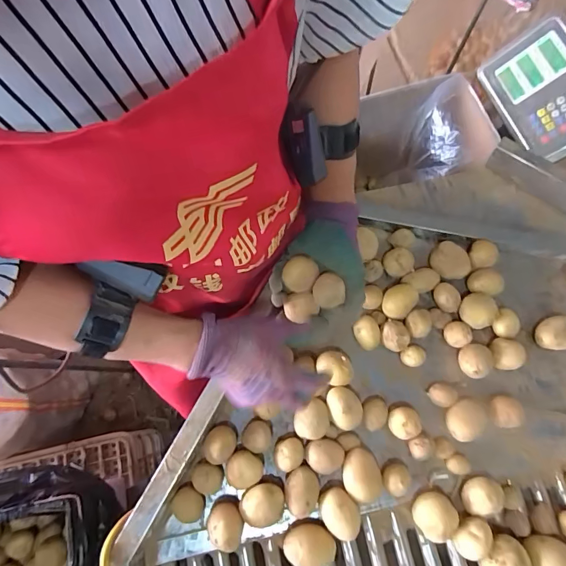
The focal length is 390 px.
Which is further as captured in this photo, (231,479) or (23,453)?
(23,453)

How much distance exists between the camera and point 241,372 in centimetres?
37.7

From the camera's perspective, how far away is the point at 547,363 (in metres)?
0.549

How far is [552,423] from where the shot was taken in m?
0.519

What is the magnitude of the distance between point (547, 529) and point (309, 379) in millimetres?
355

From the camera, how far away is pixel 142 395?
1240 mm

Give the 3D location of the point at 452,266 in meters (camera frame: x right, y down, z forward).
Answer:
(0.244, -0.023, 0.568)

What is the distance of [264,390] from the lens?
1.257 ft

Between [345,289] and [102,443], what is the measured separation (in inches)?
32.04

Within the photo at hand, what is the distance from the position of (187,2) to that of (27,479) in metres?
0.798

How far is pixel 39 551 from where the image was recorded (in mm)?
652

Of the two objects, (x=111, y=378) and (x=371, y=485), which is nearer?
(x=371, y=485)

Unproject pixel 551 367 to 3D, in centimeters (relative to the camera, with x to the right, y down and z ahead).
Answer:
(37.3, 11.7, 54.9)

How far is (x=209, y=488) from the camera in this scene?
18.47 inches

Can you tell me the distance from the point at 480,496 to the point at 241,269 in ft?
1.258

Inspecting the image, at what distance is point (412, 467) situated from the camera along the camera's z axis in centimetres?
50.0

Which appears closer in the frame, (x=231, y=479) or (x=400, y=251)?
(x=231, y=479)

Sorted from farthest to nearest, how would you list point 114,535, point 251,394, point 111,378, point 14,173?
1. point 111,378
2. point 114,535
3. point 251,394
4. point 14,173

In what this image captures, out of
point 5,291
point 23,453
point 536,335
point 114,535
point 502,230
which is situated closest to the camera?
point 5,291

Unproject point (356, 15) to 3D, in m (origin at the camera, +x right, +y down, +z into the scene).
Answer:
(0.058, -0.212, 0.312)

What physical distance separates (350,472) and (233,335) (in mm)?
236

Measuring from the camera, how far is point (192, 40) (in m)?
0.202

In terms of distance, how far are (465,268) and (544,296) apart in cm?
13.7
